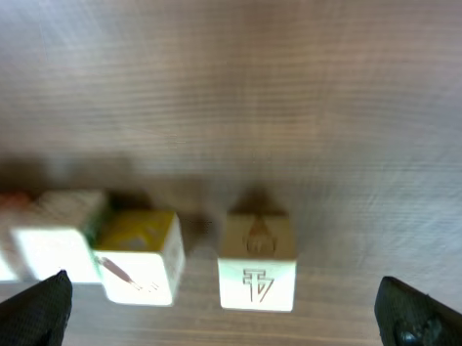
Depth reading at the pale block at (258, 244)? Reply in plain English. About 13.5 cm from the camera.
Not the length, the width: how wide is the pale block at (258, 244)? Reply in plain English. Best guess: 3.1 cm.
